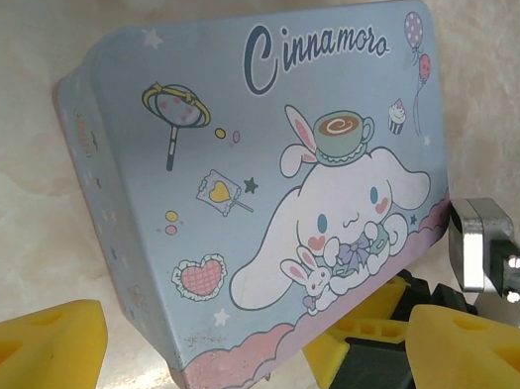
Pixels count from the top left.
the silver block side relative to gripper (left/right) = right
forward distance from fingertips along the gripper's pointing direction to the silver block (cm) = 8.7
wrist-cam fingertip alignment to the pale blue cartoon tin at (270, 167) (cm) = right 0.5; up 1.4
